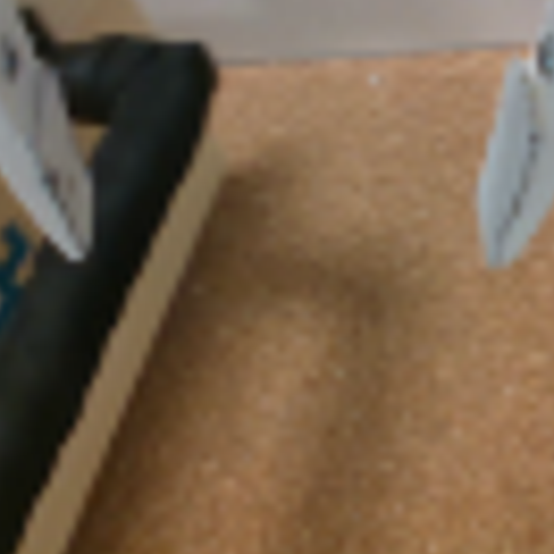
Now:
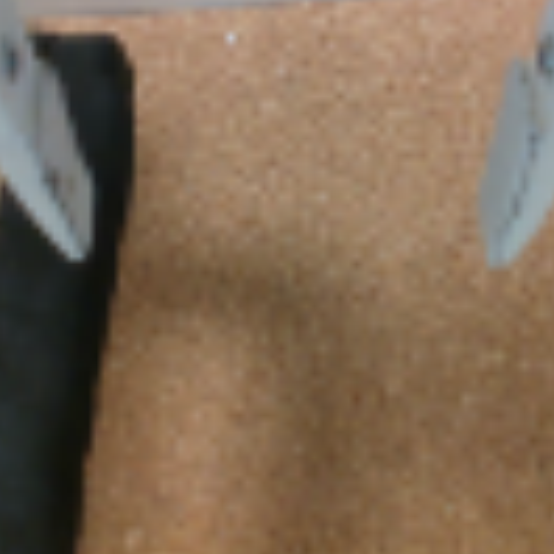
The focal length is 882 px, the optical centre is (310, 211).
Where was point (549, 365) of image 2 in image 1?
out of view
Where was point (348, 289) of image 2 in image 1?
[424, 290]
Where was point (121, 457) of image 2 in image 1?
[215, 402]
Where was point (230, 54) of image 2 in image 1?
[372, 94]
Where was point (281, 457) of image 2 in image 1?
[337, 419]
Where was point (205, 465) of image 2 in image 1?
[276, 417]
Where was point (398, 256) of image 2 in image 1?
[474, 265]
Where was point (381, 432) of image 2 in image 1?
[425, 410]
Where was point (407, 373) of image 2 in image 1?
[458, 364]
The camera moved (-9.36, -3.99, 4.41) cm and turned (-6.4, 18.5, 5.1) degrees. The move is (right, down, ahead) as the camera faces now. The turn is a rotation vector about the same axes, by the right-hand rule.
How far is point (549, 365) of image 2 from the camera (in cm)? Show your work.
In image 1: out of view, so can't triangulate
Depth ≈ 33.4 cm
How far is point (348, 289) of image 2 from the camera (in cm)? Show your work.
In image 1: (424, 290)
Lens distortion: small
With the camera's turn undone = (424, 290) rotated by (6.4, -18.5, -5.1) degrees = (139, 193)
Disparity in x = 139 - 348 = -209 px
Pixels from centre = 139 - 310 = -171 px
Depth = (focal length · move right - pixels from centre · move ahead) / disparity = (882 · (-9.36) - (-171) · 4.41) / (-209) = (-8255.52 - (-754.11)) / (-209) = -7501.41 / (-209) = 35.9 cm
